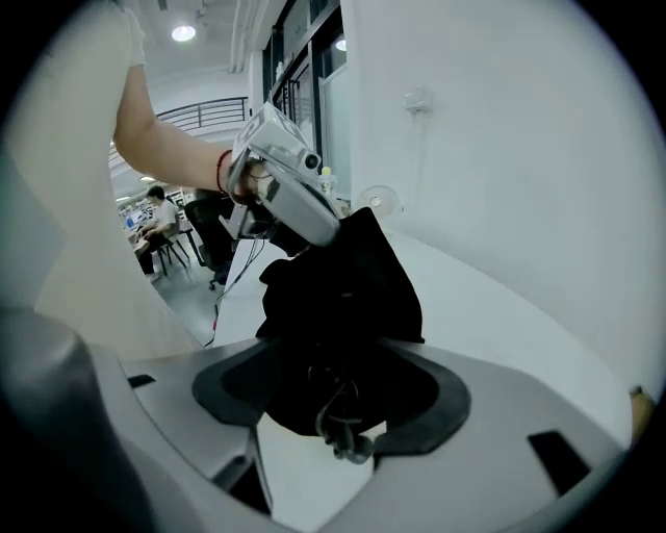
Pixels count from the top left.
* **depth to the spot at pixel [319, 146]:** 149.5cm
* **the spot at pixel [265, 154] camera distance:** 13.0cm
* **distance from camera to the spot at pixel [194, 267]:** 185.0cm
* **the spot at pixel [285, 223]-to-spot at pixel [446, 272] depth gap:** 22.4cm
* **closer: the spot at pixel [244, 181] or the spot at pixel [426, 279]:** The spot at pixel [244, 181]
